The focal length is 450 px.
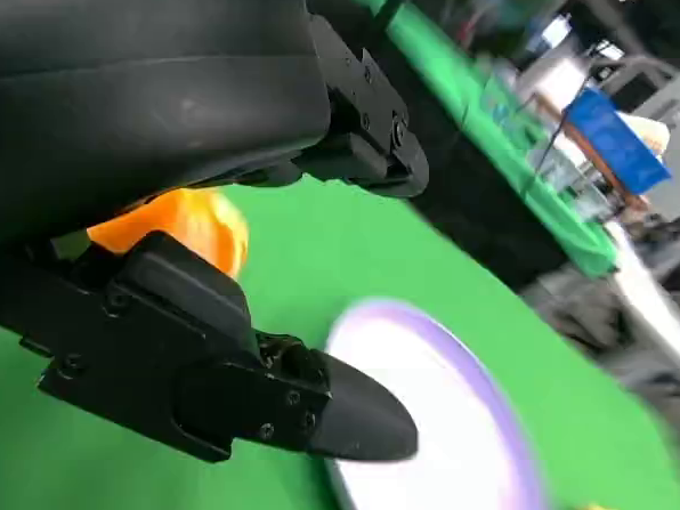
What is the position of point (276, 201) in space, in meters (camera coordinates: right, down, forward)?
(-0.051, -0.043, 0.364)

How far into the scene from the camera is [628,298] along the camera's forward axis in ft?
3.606

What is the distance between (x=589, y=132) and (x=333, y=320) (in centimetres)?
85.3

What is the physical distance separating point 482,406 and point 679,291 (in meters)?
3.497

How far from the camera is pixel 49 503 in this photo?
0.149 metres

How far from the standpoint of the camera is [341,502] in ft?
0.712

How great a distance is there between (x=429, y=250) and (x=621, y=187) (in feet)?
2.236

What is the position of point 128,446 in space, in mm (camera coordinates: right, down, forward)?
(-85, 77, 177)

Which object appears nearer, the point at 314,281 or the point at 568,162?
the point at 314,281

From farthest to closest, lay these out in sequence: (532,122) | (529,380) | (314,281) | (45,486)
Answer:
(532,122), (529,380), (314,281), (45,486)

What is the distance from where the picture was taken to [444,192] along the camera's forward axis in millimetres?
875

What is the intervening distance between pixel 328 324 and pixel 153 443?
0.492ft

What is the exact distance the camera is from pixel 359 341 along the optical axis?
1.011 ft

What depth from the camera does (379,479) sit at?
25.4 centimetres

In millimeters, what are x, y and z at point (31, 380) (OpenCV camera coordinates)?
(-118, 48, 169)

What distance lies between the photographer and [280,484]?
0.697ft

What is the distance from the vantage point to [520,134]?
3.132 ft

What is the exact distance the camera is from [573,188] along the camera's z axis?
3.070ft

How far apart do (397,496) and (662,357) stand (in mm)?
1224

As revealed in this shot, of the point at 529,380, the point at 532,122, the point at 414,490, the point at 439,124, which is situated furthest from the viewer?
the point at 532,122

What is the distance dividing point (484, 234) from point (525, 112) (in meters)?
0.365

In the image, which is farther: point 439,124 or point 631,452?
point 439,124

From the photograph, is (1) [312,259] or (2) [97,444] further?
(1) [312,259]
